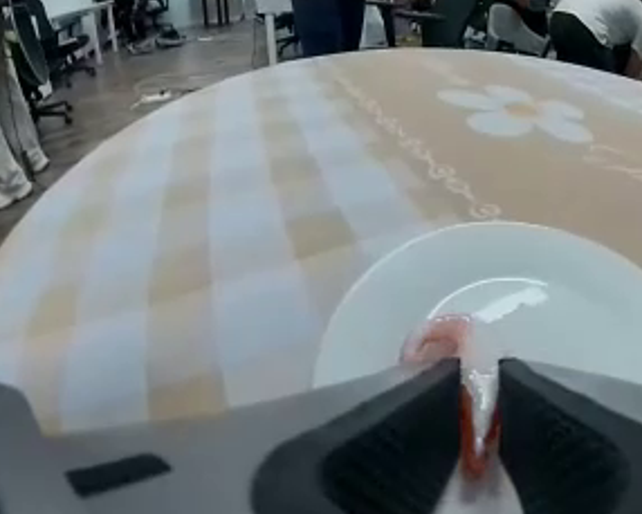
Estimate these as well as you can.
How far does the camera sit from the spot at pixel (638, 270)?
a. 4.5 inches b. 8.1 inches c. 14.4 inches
a

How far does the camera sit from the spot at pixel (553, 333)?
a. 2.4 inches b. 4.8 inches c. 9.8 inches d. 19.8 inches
b

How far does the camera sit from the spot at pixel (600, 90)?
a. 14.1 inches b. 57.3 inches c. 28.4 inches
a

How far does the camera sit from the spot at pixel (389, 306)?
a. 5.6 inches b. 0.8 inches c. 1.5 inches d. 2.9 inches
a

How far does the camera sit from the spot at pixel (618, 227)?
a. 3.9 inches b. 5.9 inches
b

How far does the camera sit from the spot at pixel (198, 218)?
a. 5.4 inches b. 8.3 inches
b

